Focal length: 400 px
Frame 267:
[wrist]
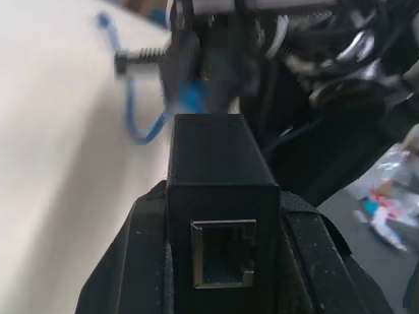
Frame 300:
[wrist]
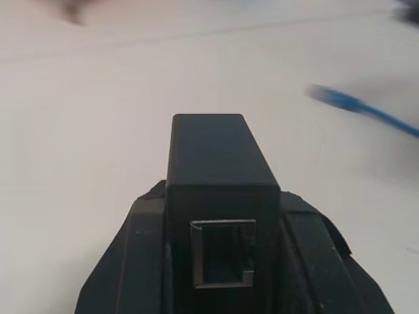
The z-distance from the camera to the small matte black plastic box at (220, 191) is 0.070 m.
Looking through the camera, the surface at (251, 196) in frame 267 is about 0.072 m away.
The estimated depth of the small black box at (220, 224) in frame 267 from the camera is 0.072 m.
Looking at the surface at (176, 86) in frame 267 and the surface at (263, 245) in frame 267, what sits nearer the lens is the surface at (263, 245) in frame 267.
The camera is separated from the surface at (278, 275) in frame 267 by 0.074 m.
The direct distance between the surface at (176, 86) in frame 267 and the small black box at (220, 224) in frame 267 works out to 0.125 m.
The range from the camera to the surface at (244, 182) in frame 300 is 0.072 m.
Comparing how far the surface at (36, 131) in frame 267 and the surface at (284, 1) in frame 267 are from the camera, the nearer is the surface at (284, 1) in frame 267.
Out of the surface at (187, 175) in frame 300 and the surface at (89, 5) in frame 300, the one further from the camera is the surface at (89, 5) in frame 300.
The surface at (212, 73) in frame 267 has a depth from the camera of 0.185 m.
